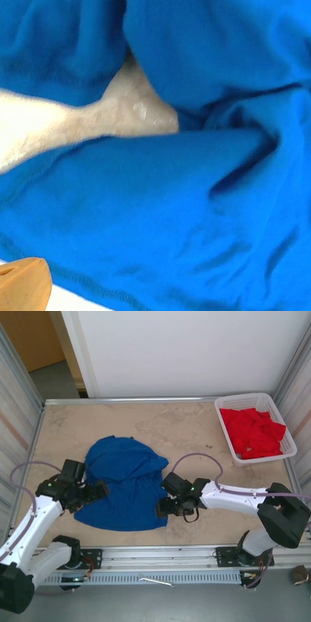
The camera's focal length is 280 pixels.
Prompt: If I wanted my jaws lined up with the stitched hem @ (98, 288), how far would I slide sideways? Roughly is fine.
Response: To line the gripper up with the stitched hem @ (98, 288), it needs to move 55 millimetres left.

Prompt: Could you estimate how far the stitched hem @ (98, 288) is from the camera? Roughly is fine.
Response: The z-distance from the camera to the stitched hem @ (98, 288) is 180 millimetres.

